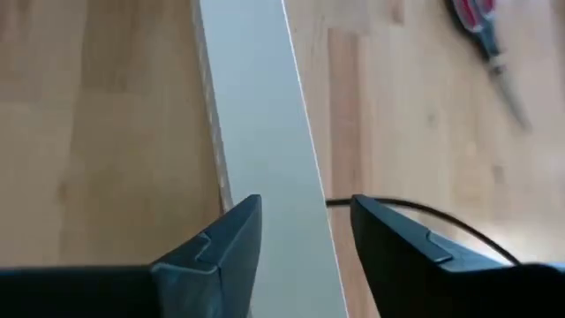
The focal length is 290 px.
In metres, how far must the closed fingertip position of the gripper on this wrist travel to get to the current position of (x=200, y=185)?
0.107

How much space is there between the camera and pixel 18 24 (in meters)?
0.167

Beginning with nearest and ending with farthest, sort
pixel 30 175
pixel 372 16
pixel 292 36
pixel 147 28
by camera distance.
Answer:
pixel 30 175 → pixel 147 28 → pixel 292 36 → pixel 372 16

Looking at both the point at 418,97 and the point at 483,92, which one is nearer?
the point at 418,97

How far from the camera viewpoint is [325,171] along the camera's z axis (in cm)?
23.0

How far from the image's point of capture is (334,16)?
25.3cm

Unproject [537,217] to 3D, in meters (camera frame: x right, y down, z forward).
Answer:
(0.295, 0.066, 0.327)

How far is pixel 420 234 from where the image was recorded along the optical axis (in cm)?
7.2

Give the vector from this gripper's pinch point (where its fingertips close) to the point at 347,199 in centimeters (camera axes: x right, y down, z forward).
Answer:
(4.3, 1.3, 12.5)

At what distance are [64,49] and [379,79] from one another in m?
0.241

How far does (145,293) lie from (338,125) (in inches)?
8.65

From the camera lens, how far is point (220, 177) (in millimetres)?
198

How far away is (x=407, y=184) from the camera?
0.853ft

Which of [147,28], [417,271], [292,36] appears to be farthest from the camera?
[292,36]

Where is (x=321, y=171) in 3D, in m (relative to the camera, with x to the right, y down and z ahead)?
(0.032, 0.009, 0.229)

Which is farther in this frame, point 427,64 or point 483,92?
point 483,92

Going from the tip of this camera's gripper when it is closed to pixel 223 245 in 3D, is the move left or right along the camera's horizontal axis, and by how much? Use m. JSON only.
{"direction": "left", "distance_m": 0.024}

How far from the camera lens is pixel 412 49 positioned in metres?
0.284

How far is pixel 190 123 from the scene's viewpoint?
0.644 ft

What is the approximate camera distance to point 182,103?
196 mm

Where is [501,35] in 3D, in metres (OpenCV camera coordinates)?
(0.269, -0.152, 0.345)

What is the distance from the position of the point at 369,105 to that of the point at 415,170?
75 millimetres

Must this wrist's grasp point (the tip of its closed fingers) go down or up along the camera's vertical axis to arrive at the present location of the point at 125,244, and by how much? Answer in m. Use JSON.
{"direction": "down", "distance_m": 0.033}

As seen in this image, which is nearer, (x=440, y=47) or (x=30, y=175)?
(x=30, y=175)

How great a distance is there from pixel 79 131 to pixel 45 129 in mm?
17

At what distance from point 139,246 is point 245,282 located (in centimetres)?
12.8

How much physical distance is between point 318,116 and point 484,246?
22.2 cm
